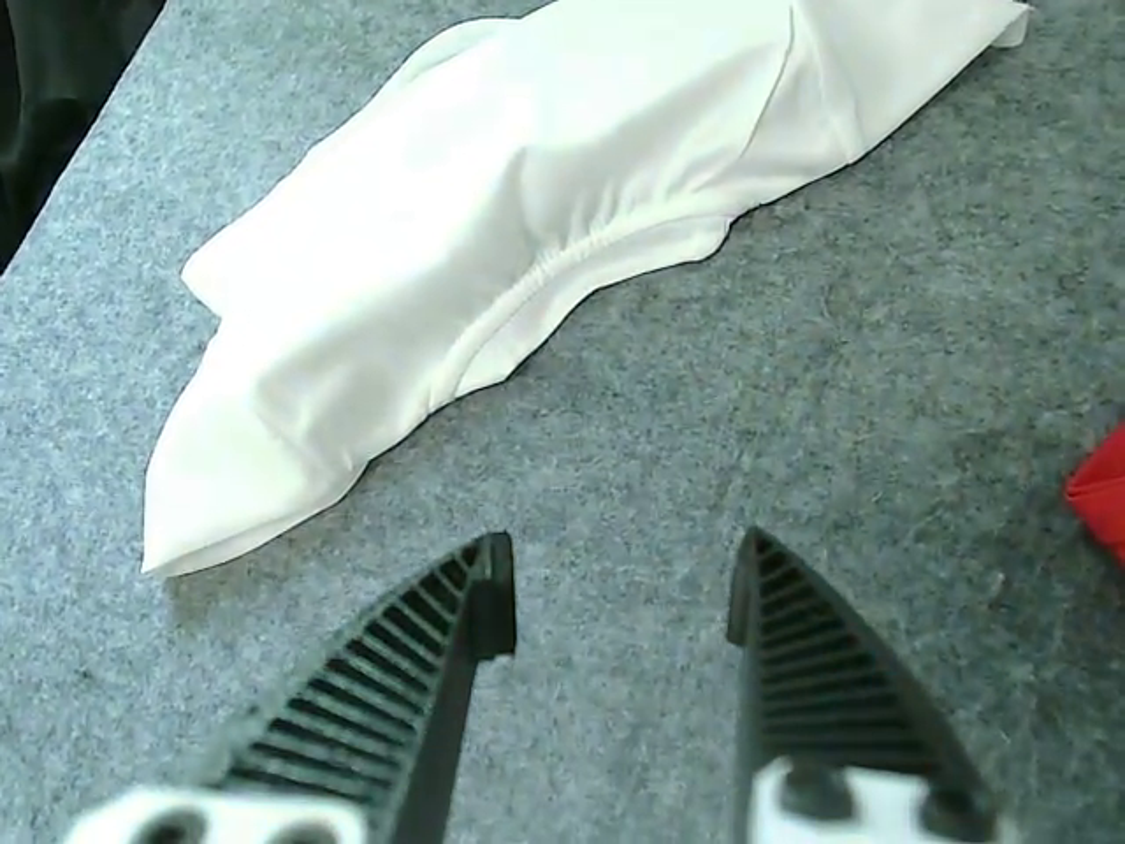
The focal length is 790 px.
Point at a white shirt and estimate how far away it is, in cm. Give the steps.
Location: (528, 192)
Edge pixels: (425, 43), (590, 294)
Size in the image = √((590 − 425)² + (294 − 43)²) = 300 px
Physical size ≈ 11.8 cm
Distance = focal length × physical size / size in the image = 790 × 11.8 / 300 = 31.1 cm
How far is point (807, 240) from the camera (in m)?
0.31
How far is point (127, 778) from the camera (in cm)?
30.5
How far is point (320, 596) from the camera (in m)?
0.31
